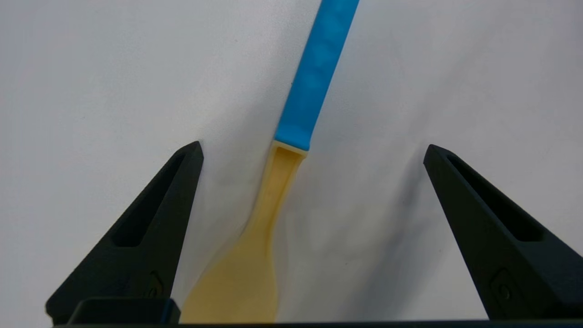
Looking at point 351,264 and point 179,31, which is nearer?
point 179,31

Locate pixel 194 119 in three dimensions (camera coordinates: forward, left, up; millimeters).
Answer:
(114, 40, 19)

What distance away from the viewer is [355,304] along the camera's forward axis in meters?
0.136

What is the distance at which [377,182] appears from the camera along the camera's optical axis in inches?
4.98

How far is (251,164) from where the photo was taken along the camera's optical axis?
0.393ft

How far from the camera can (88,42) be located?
10.6 centimetres

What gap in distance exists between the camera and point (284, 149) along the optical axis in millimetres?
117

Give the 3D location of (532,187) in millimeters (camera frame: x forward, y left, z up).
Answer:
(135, -110, -9)

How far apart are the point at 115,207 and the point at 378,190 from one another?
10.9 cm

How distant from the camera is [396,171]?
12.7cm

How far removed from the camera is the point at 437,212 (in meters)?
0.132

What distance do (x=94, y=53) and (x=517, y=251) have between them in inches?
5.77

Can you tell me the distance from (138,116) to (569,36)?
180mm

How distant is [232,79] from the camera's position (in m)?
0.113

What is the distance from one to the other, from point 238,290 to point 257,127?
0.069 meters

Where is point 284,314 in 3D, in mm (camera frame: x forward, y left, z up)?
(133, 5, -67)

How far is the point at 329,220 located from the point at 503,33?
0.349 feet

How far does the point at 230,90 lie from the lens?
0.114 m

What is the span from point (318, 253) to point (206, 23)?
10.4cm
